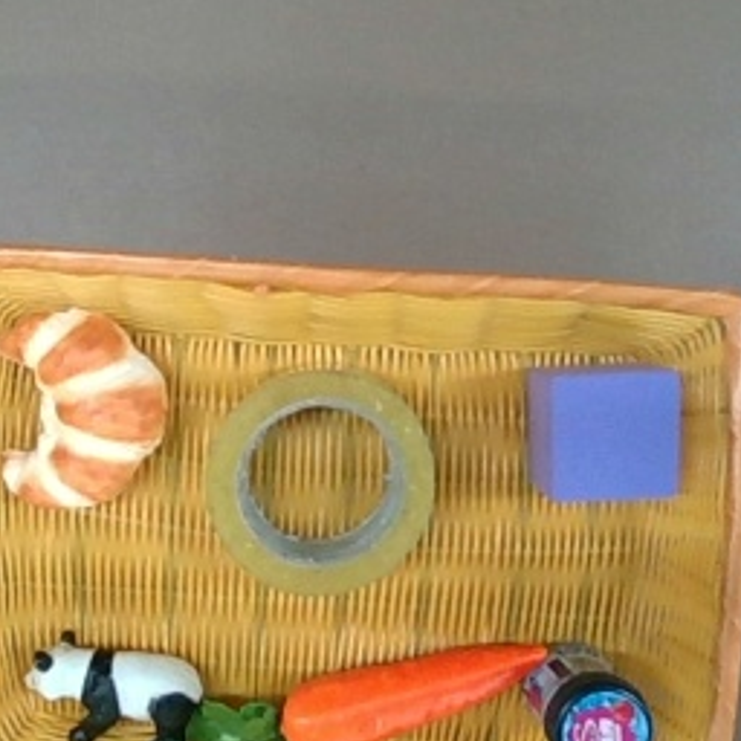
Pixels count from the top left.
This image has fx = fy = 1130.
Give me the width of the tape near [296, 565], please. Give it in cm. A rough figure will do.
About 11 centimetres.
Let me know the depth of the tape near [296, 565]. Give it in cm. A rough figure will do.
Approximately 56 centimetres.
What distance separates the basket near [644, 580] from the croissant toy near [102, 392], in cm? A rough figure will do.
Just about 30 centimetres.
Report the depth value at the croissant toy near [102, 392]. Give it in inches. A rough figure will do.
It's 21 inches away.
